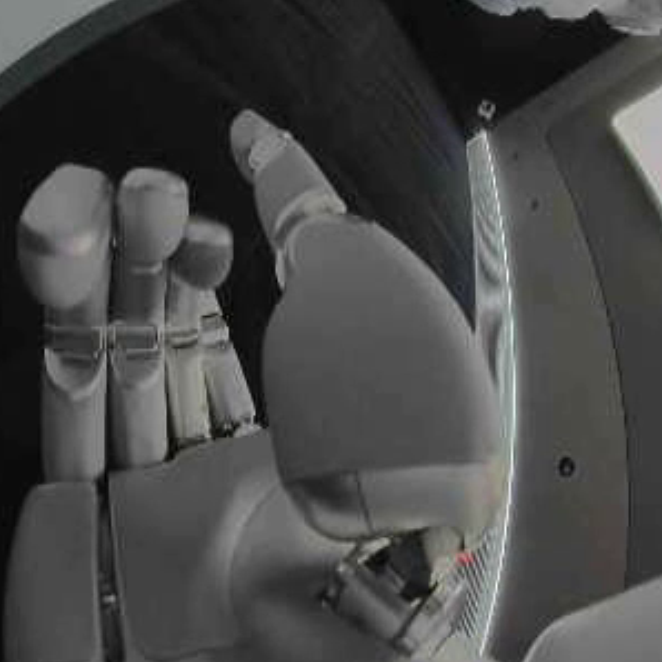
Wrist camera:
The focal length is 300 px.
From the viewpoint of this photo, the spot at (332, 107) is 1.10 m away.
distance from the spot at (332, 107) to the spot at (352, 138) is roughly 0.14 m
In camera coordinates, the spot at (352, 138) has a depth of 1.17 m.
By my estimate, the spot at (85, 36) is 0.14 m from the camera.
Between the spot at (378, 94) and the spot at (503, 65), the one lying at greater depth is the spot at (503, 65).
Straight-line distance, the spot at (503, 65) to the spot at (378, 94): 1.58 m.
